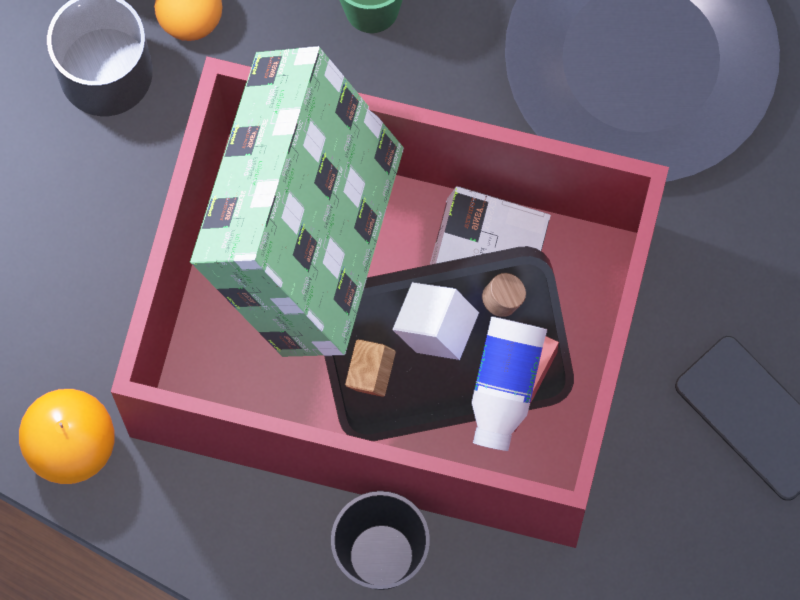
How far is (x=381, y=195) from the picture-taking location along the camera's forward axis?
2701 millimetres

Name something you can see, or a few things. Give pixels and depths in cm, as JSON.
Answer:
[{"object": "box", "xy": [298, 203], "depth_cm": 259.0}, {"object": "cylinder", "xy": [504, 294], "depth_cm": 268.3}]

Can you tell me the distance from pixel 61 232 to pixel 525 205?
1.352 feet

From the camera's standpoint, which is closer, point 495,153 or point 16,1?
point 495,153

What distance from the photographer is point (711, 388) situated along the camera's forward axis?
2789mm

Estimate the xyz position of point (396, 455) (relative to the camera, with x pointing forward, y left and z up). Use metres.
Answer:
(2.611, 0.003, -0.127)

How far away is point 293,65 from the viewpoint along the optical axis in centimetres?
262.9

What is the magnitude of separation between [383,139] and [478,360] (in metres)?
0.206

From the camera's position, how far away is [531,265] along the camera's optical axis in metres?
2.706

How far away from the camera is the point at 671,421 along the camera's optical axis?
9.155 feet

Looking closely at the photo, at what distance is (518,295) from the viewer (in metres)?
2.687

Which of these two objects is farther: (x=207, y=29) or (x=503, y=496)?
(x=207, y=29)

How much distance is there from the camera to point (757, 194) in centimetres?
284.3

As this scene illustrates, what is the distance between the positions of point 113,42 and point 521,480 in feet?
1.934

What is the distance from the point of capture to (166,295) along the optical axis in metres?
2.719

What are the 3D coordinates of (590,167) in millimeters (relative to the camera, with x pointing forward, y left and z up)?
(2687, -160, 111)

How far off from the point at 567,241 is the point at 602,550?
0.278 meters
